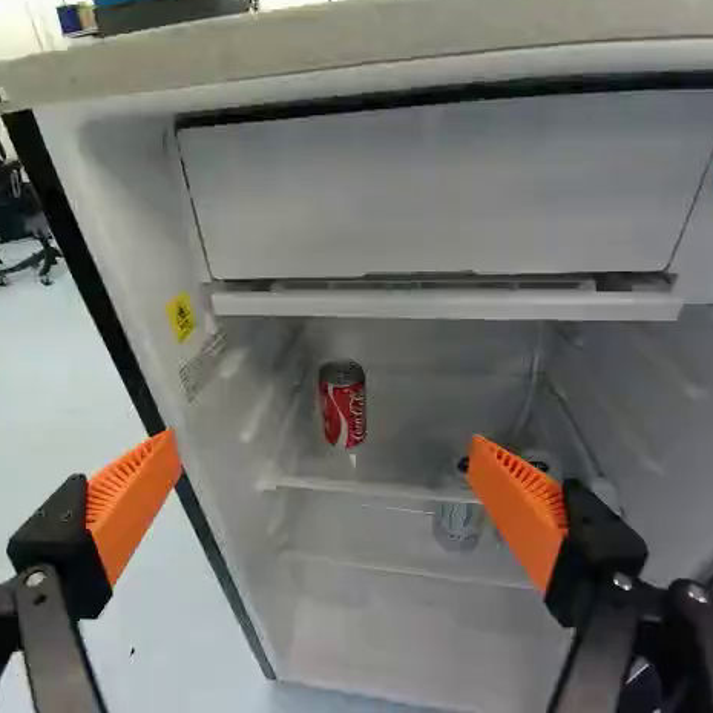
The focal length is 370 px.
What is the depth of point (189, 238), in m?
0.281
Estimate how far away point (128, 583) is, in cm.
73.0
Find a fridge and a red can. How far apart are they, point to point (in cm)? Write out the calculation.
Fridge: pixel (451, 180), depth ~ 23.1 cm
Red can: pixel (344, 404), depth ~ 44.6 cm
Difference across the image ~ 17.7 cm
Depth difference = 44.6 - 23.1 = 21.5 cm
Distance = sqrt(difference across the image**2 + depth difference**2) = sqrt(17.7**2 + 21.5**2) = 27.8 cm
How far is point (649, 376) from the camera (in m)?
0.333
